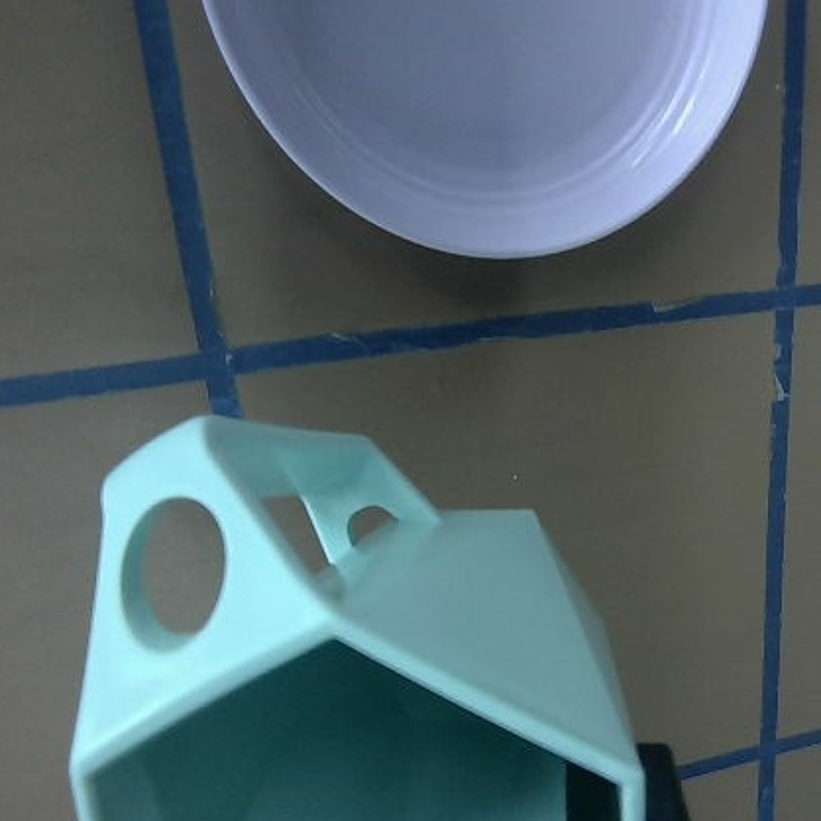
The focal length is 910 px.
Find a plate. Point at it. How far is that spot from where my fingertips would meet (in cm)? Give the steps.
Where the fingertips would meet: pixel (616, 801), depth ~ 16.0 cm
Plate: pixel (490, 128), depth ~ 33.7 cm
Ahead = object depth - fingertip depth = 33.7 - 16.0 = 17.7 cm
Right of the fingertips ~ -3.3 cm
Down from the fingertips ~ -18.6 cm
Straight-line distance = sqrt(ahead**2 + right**2 + down**2) = sqrt(17.7**2 + (-3.3)**2 + (-18.6)**2) = 25.9 cm
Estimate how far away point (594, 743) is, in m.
0.14
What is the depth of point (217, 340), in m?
0.34
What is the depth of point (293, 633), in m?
0.13
